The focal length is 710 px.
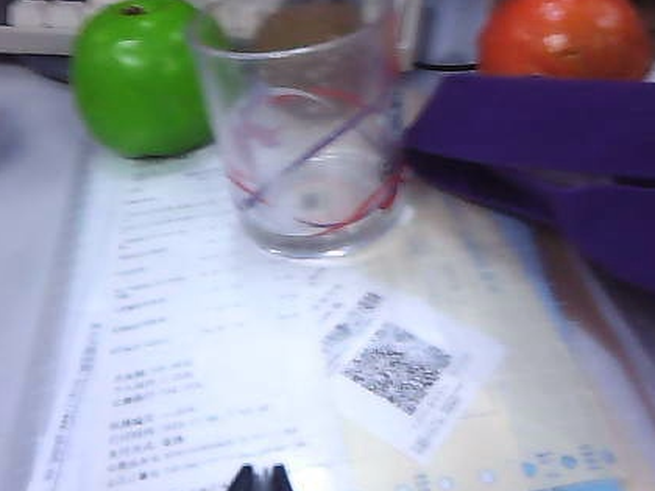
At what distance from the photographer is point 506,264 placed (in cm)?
28.5

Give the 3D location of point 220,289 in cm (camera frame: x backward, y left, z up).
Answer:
(-28.0, 4.2, -1.7)

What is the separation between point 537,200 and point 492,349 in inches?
2.43

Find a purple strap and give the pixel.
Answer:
[630,180]

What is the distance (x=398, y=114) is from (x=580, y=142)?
6.7 cm

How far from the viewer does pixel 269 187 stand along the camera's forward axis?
266 millimetres

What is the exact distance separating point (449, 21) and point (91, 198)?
0.895 feet

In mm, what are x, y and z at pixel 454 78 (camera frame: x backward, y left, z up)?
(-273, -50, 65)

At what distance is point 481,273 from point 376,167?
0.060 m

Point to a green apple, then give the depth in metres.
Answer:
(139,75), 0.318 metres

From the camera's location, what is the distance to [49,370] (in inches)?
10.32

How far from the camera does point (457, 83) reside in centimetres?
27.0

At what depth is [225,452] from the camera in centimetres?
22.7

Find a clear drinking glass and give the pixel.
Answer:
[306,111]

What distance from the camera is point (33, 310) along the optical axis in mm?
287

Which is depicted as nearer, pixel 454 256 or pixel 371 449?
pixel 371 449

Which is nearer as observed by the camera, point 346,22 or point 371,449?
point 371,449

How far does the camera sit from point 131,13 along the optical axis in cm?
33.5

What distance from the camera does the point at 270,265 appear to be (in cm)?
28.8

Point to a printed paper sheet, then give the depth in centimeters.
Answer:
(287,398), 24.1 centimeters

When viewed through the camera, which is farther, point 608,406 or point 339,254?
point 339,254
